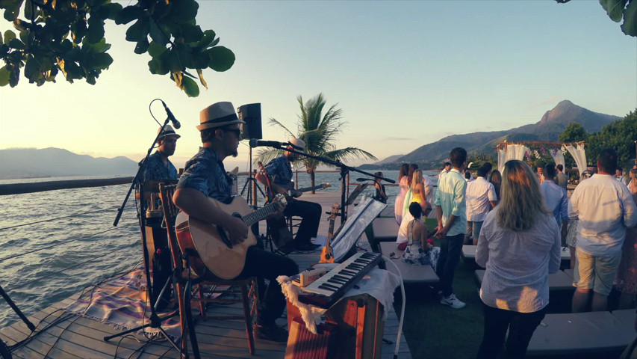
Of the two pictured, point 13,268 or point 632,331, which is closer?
point 632,331

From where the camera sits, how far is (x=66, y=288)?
724cm

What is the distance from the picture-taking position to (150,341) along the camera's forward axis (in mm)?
3109

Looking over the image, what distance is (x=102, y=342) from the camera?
10.1 feet

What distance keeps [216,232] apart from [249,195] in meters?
3.32

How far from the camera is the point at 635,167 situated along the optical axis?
19.4 feet

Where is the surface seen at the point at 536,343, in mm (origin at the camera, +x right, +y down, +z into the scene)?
(2038, 1532, 2854)

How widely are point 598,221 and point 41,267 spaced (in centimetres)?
1338

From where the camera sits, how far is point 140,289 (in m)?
4.23

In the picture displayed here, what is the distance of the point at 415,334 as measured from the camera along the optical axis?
349cm

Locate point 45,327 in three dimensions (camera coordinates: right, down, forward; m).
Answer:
(-2.96, 1.60, 3.30)

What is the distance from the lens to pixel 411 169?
717 centimetres

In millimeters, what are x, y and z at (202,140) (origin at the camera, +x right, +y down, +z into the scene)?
(-1110, -376, 2928)

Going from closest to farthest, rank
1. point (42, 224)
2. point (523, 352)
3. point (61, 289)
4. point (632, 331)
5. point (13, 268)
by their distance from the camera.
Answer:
point (523, 352) < point (632, 331) < point (61, 289) < point (13, 268) < point (42, 224)

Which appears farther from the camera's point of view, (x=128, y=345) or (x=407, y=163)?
(x=407, y=163)

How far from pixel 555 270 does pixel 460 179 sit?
1848 millimetres

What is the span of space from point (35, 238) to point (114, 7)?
18260 millimetres

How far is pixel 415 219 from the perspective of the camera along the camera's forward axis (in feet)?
16.5

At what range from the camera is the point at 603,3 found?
4.02ft

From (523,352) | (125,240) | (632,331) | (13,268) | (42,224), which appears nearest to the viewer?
(523,352)

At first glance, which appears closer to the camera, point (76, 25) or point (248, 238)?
point (76, 25)

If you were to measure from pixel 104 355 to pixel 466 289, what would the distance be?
471cm

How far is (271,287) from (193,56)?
2187 mm
